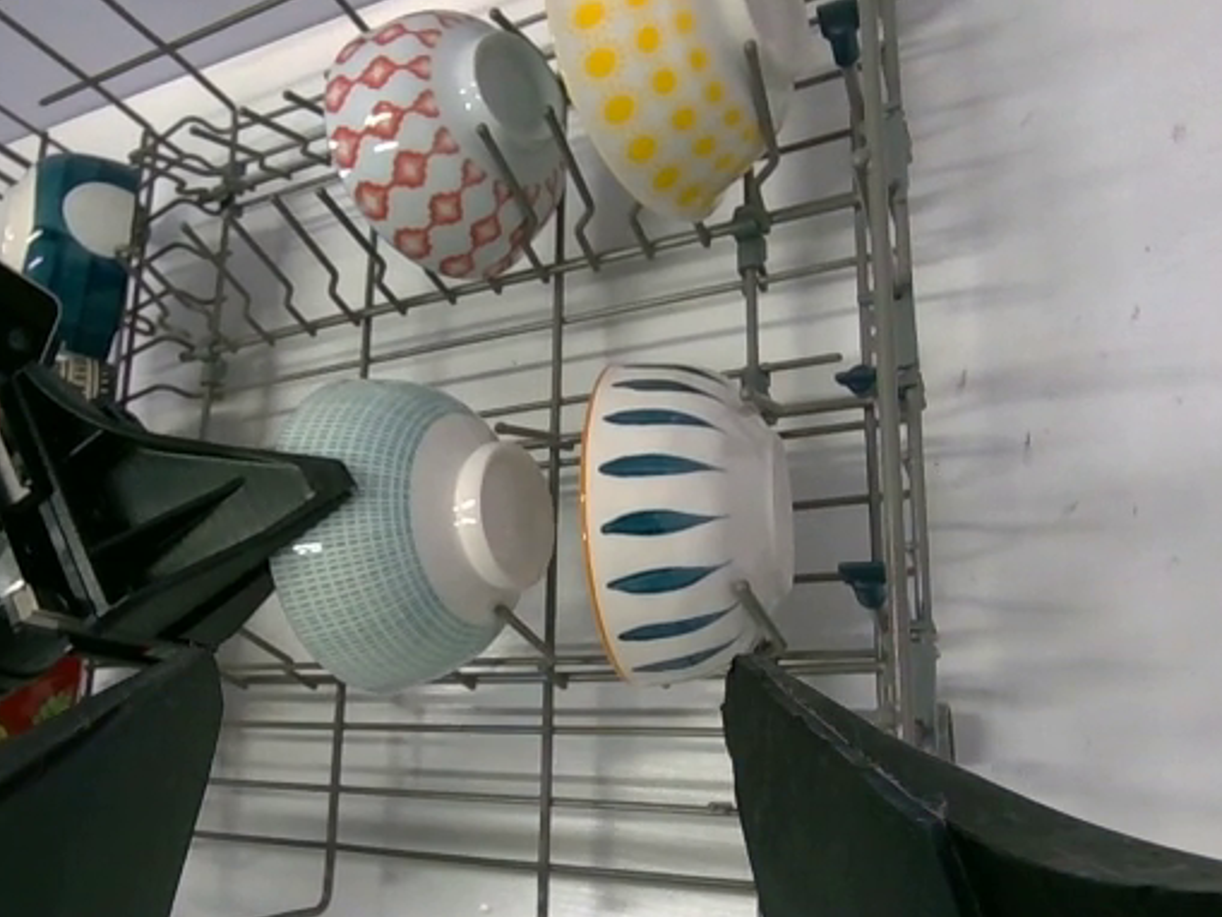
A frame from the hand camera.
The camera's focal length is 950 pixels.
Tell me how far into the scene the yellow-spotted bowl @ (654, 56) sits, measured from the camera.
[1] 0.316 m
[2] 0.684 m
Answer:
1
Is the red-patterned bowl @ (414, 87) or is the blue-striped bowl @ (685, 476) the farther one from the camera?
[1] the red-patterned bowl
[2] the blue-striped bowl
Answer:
1
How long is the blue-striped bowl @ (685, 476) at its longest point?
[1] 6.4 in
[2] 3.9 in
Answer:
2
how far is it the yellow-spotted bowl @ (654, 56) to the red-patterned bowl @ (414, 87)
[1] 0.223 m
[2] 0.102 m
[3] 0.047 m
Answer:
2
